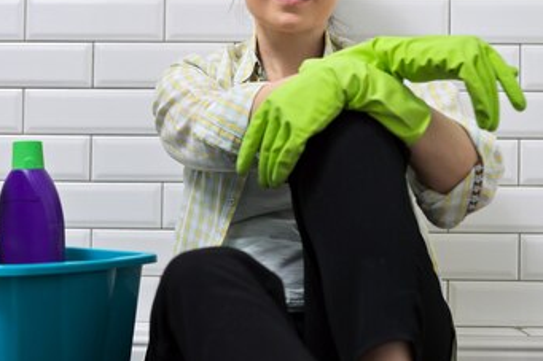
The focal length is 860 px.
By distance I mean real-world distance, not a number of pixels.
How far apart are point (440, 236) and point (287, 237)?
43 centimetres

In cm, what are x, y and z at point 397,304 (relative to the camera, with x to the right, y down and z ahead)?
(13, 13, 91)

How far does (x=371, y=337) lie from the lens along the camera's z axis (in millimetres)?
902

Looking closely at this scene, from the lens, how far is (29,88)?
5.35ft

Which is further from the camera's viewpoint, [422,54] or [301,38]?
[301,38]

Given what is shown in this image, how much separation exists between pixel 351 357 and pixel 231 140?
1.10 ft

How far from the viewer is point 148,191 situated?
63.9 inches

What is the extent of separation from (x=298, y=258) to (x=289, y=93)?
361 millimetres

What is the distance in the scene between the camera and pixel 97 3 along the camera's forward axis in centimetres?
162

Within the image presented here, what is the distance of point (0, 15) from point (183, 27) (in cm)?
35

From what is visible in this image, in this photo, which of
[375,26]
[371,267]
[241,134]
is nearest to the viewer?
[371,267]

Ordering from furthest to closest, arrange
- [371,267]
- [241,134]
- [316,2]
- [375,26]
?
[375,26] → [316,2] → [241,134] → [371,267]

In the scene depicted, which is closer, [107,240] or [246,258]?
[246,258]

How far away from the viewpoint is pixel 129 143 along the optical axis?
162 cm

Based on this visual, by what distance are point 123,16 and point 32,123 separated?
0.87ft

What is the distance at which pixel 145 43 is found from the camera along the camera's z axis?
1.62 metres

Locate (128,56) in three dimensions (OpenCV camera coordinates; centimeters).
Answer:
(-27, -23, 162)

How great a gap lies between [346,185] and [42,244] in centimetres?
44

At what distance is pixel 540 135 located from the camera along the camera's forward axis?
5.31 feet

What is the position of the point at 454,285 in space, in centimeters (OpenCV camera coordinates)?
(34, 20, 162)

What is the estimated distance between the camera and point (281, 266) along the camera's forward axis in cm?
128

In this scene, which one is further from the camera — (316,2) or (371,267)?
(316,2)

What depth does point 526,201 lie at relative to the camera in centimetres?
162
